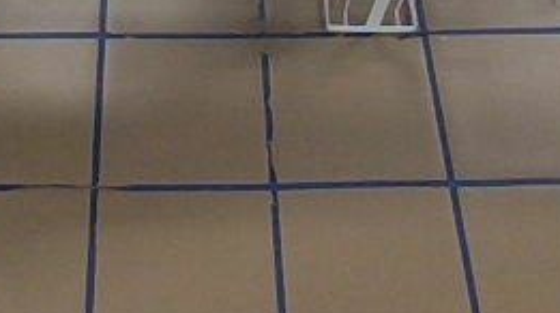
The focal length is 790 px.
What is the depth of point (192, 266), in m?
1.00
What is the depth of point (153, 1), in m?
1.21
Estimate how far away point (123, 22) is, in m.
1.19
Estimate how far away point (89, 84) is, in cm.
113.8
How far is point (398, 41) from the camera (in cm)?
116.8
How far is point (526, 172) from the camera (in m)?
1.06
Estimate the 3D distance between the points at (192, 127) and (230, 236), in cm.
16.6
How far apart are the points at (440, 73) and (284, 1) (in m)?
0.25
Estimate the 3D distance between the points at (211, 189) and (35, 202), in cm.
23.5
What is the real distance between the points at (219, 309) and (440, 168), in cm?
35.7
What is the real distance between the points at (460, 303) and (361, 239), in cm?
13.9
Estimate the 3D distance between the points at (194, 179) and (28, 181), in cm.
22.3
